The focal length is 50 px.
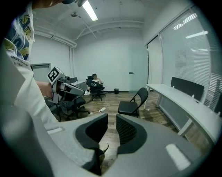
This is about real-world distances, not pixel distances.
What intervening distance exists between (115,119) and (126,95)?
1.438 m

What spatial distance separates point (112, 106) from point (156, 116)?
1353 millimetres

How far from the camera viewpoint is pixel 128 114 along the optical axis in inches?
33.12

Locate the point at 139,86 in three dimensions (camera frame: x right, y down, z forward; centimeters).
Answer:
(134.6, -7.5, 232.7)

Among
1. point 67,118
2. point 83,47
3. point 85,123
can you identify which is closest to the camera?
point 85,123

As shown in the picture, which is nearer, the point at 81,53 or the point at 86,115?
the point at 86,115

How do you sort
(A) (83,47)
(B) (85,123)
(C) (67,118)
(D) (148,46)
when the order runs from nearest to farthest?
(B) (85,123)
(C) (67,118)
(D) (148,46)
(A) (83,47)

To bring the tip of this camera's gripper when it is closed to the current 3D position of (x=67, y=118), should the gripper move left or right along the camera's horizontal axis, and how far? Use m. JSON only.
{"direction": "left", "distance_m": 1.206}

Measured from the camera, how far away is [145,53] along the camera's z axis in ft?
5.980

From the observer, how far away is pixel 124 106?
3.328 ft

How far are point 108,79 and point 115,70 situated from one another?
1.949 feet

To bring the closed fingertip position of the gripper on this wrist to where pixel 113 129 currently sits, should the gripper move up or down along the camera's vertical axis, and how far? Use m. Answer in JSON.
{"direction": "down", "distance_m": 0.796}

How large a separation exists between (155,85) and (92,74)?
8.243ft

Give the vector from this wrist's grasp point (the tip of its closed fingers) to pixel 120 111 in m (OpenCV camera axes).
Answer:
(0.177, 0.372, 0.788)

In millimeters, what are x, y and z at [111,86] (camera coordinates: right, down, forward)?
(38, -117, 2686)

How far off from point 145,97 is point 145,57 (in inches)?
85.81

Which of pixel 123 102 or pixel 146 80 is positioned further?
pixel 146 80

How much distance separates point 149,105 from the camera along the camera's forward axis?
1494mm

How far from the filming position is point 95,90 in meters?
1.954

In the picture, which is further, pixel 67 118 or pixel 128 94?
pixel 128 94

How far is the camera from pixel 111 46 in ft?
6.857

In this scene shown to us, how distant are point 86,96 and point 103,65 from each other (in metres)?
1.782

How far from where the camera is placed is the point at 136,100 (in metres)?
1.885

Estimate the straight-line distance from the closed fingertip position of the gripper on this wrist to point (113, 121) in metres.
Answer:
1.235

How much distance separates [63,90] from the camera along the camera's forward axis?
7.28 inches

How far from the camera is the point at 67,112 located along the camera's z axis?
0.905 m

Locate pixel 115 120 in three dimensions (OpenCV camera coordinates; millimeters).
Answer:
(108, 774, 1130)
